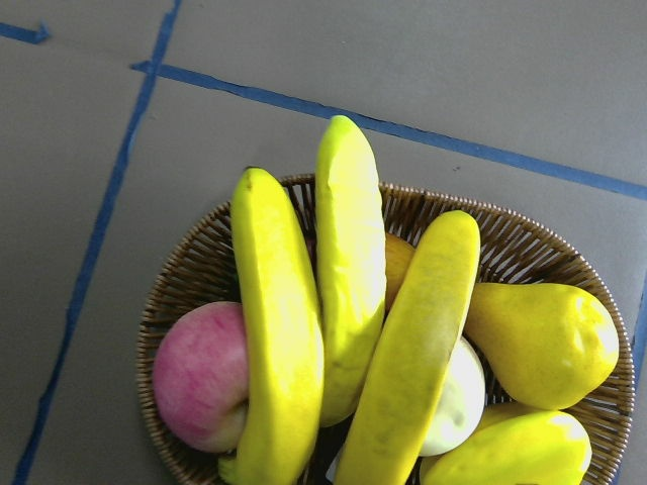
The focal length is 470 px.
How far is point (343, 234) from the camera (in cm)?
25.2
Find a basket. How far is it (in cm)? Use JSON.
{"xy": [522, 252], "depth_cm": 31.7}
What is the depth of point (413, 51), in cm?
35.8
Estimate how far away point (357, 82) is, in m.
0.36
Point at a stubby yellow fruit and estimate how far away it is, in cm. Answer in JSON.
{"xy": [547, 335], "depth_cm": 26.3}
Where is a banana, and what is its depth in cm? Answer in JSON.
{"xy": [426, 320], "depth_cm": 24.3}
